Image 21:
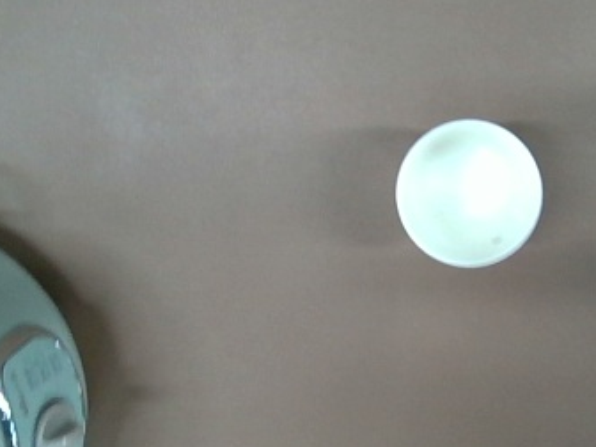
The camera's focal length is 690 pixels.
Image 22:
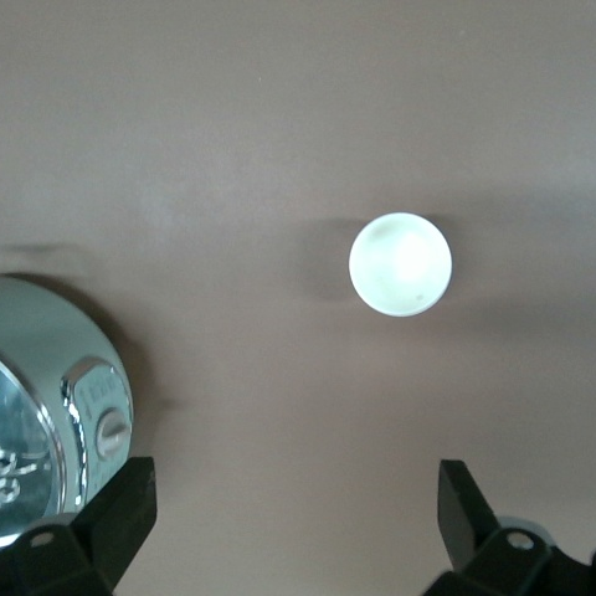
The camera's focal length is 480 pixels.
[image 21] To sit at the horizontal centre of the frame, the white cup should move left.
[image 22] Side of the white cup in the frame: right.
